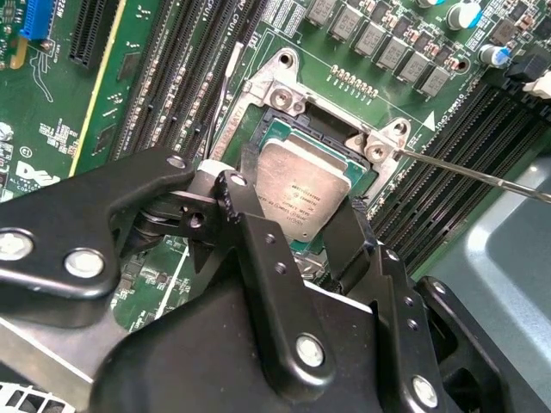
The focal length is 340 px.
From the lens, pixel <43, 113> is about 141mm away.
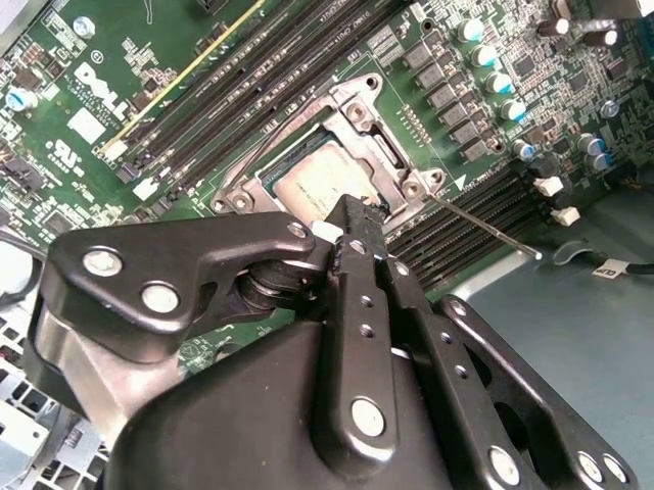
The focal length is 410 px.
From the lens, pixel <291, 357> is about 77mm away.
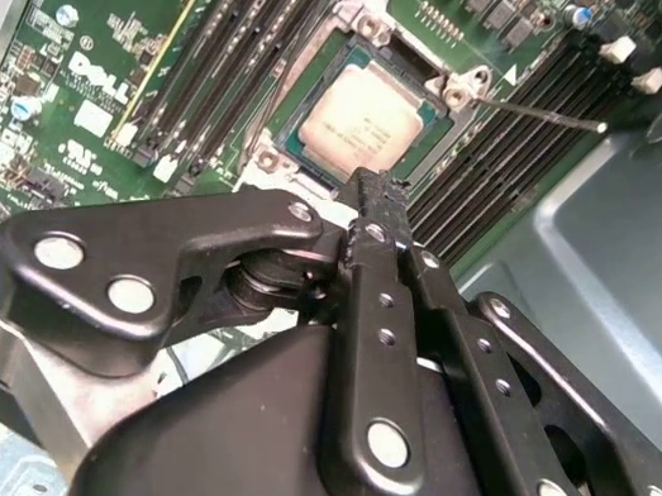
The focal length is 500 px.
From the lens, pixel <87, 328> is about 65mm away.
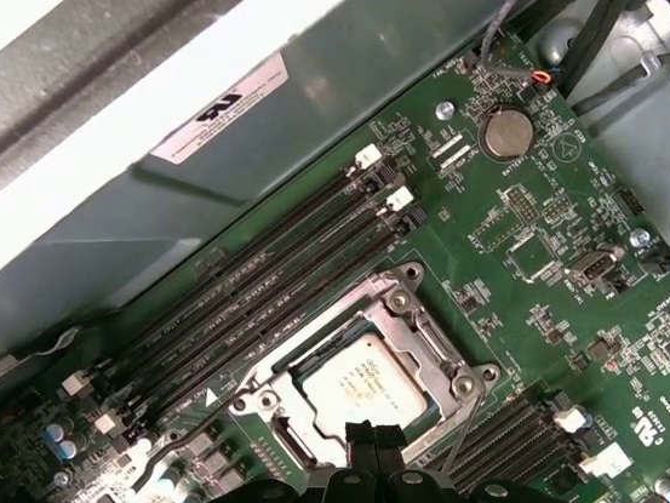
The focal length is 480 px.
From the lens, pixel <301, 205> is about 201mm away.
